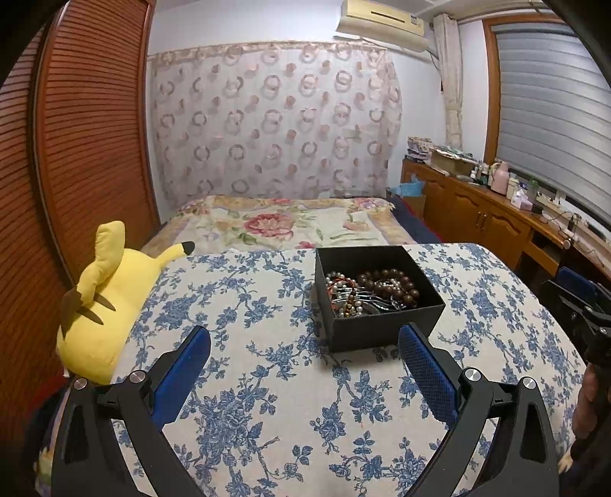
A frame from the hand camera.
[INFO] lens-to-point [351, 320] distance (mm): 210
[INFO] estimated depth of point [306, 420] (mm): 175
[INFO] farther from camera (point [372, 441] vs point [188, 222]): point [188, 222]
[INFO] distance from camera to point [487, 300] (mm): 298
[INFO] point [442, 206] z-depth (mm): 1623
[INFO] viewer distance to point [412, 394] (mm): 191
